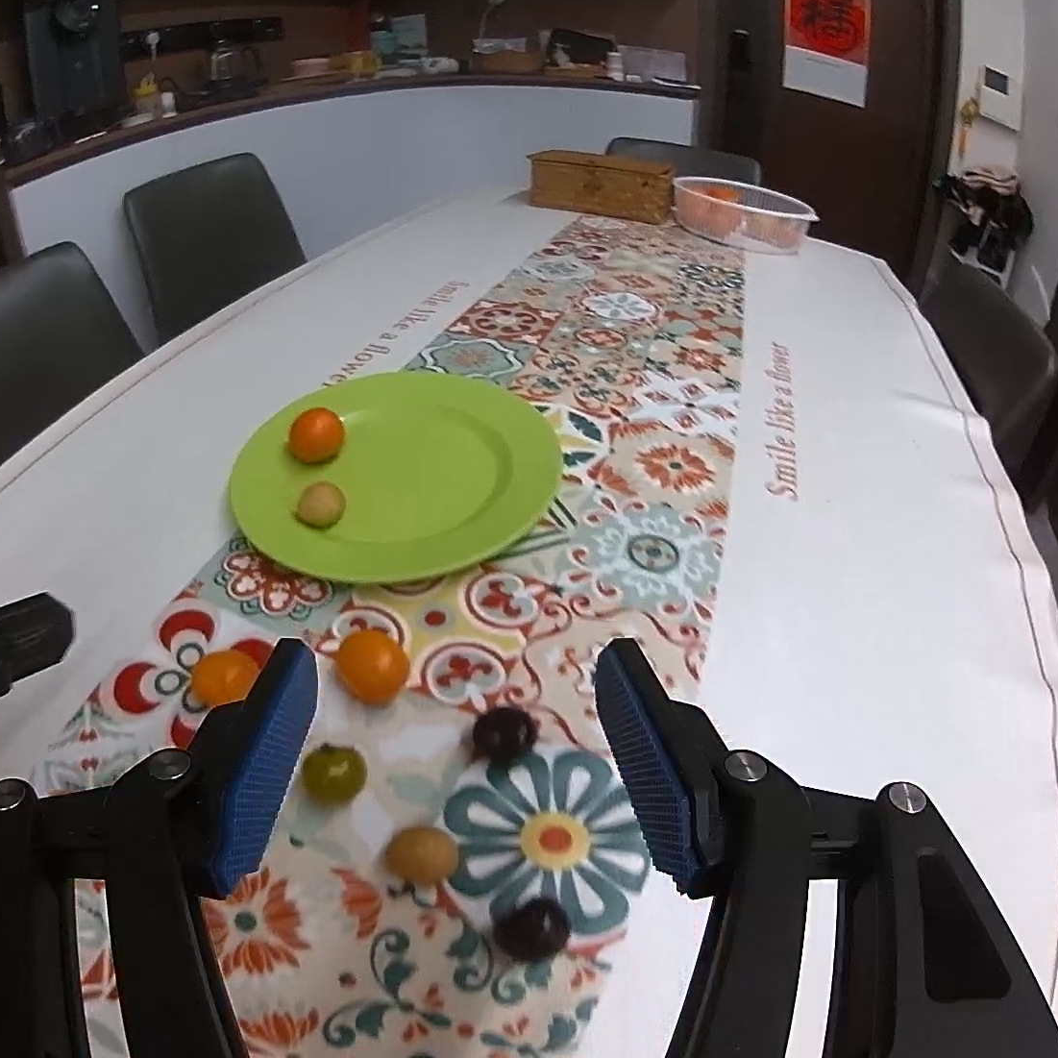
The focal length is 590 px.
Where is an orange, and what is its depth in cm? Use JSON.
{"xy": [370, 662], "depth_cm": 26.1}
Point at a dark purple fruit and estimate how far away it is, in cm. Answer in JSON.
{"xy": [535, 931], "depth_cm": 16.9}
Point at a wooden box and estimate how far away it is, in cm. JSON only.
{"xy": [568, 181], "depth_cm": 94.5}
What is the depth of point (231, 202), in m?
1.073
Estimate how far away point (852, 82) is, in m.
1.433
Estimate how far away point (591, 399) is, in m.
0.470
